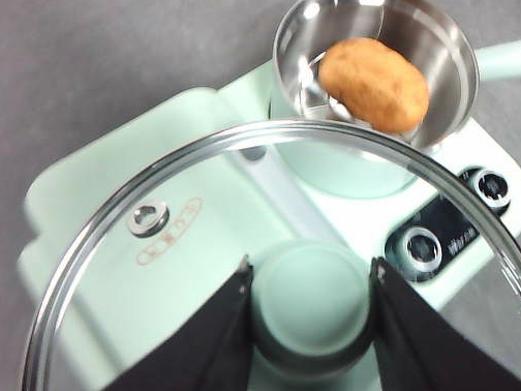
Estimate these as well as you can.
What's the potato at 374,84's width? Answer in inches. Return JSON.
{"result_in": 2.3}
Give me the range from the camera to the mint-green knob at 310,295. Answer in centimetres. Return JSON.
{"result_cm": 10.5}
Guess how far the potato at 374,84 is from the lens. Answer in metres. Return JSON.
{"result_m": 0.351}
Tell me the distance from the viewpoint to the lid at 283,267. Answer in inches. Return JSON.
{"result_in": 4.3}
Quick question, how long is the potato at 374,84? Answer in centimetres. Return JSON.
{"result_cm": 9.3}
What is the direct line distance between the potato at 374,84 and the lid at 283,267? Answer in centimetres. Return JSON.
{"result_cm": 26.2}
